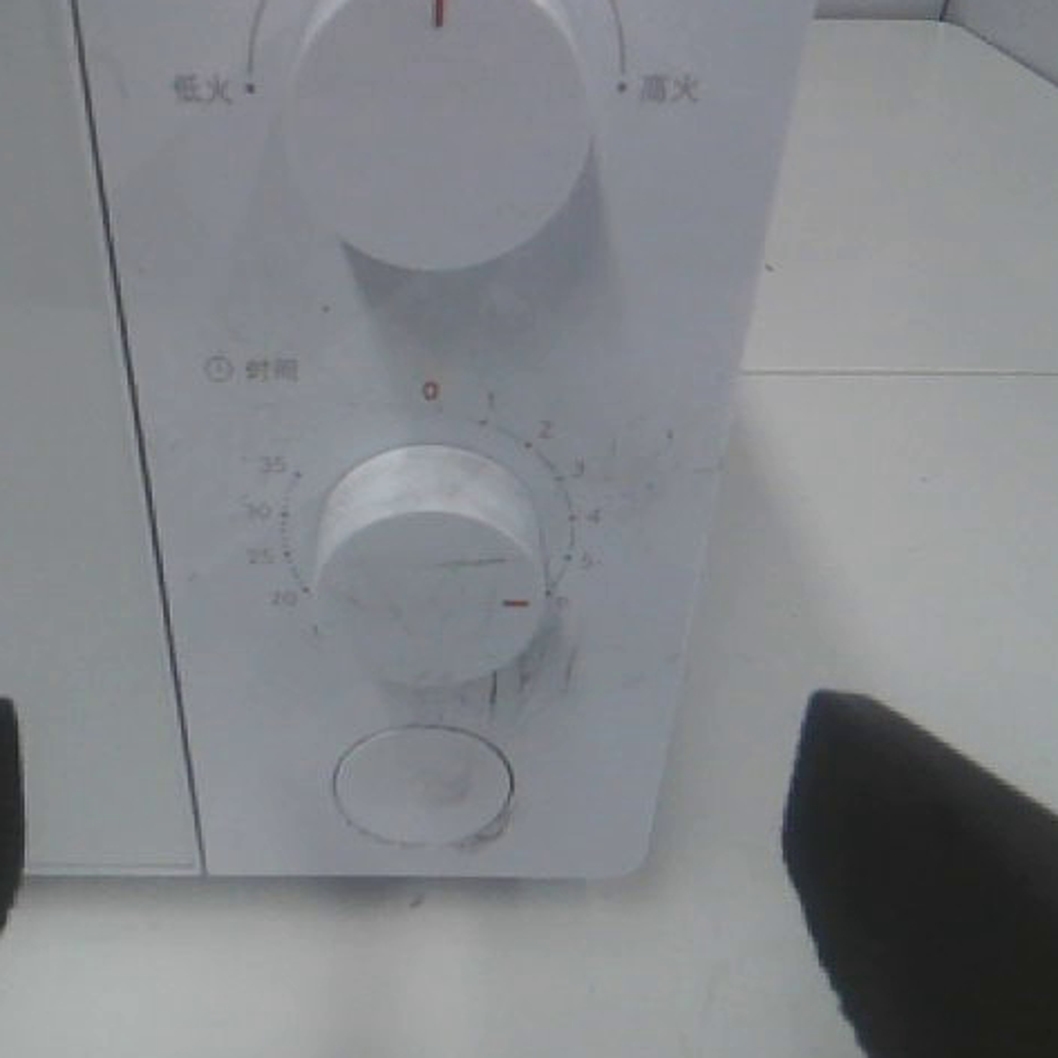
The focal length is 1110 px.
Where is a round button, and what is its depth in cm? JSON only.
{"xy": [423, 783], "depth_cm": 22.4}
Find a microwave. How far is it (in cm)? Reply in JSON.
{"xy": [215, 376], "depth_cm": 17.3}
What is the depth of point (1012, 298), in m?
0.52
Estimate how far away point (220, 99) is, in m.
0.15
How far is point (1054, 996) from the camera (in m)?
0.08
